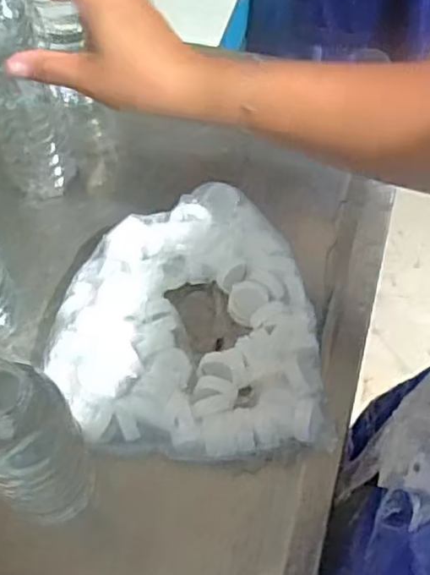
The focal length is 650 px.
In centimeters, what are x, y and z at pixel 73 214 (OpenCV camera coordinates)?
(-13.1, -6.7, 59.0)

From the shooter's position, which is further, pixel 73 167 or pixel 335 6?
pixel 335 6

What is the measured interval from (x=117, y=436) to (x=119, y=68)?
0.819 ft

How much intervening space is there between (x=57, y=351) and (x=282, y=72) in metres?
0.254

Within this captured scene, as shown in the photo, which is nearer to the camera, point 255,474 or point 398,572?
point 398,572

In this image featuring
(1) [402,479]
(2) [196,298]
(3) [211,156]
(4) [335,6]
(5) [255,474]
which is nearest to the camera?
(1) [402,479]

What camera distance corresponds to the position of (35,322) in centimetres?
53.1

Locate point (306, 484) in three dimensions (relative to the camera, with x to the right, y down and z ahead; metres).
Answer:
(0.064, 0.140, 0.468)

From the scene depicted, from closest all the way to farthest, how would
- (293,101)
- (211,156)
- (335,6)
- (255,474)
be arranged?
(293,101) → (255,474) → (211,156) → (335,6)

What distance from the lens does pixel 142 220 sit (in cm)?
54.2

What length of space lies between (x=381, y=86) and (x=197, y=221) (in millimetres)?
185

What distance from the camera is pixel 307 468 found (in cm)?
47.2

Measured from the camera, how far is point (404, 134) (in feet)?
1.325

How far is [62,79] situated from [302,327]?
0.246 meters

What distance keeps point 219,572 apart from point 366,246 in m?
0.286

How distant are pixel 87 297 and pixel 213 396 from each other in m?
0.127

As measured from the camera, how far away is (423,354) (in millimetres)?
1496

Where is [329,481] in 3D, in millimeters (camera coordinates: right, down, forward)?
(79, 137, 467)

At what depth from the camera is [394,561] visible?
0.267 m

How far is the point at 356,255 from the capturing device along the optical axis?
1.846 ft

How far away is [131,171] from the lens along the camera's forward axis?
59.7 centimetres

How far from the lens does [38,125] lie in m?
0.515

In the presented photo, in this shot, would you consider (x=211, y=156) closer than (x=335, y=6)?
Yes
